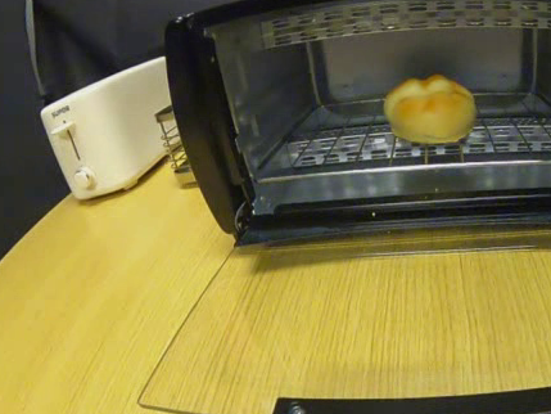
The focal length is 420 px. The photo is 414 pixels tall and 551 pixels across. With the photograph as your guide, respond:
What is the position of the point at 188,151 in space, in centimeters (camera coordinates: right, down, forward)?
(-6.3, -4.4, 28.2)

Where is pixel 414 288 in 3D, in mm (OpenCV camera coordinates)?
(85, 58, 238)

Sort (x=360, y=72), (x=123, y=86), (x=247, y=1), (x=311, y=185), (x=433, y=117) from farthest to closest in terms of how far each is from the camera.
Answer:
(x=123, y=86) > (x=360, y=72) > (x=311, y=185) > (x=433, y=117) > (x=247, y=1)

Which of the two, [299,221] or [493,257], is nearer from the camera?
[493,257]

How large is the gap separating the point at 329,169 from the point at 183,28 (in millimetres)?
167

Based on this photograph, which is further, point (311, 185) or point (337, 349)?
point (311, 185)

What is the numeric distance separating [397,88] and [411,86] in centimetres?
1.2

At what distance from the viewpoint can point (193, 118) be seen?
0.267 meters

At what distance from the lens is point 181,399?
21.5 cm

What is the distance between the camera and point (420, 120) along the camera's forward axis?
0.896 ft

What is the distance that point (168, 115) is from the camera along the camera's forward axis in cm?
45.8

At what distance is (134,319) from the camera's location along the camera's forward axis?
296mm

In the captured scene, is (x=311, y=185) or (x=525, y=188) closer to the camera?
(x=525, y=188)

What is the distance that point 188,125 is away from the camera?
0.270 m

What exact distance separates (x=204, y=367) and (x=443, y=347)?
0.143 m

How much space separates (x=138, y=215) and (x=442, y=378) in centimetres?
38.4

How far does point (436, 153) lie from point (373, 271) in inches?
4.27

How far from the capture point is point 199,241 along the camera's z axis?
0.368 meters

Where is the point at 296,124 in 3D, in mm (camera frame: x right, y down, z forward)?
(16, -90, 393)

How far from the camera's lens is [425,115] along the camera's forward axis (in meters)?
0.270

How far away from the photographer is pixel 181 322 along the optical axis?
27.6cm

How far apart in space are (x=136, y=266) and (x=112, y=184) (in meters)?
0.207

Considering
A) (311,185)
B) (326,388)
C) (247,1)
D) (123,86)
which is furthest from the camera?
(123,86)
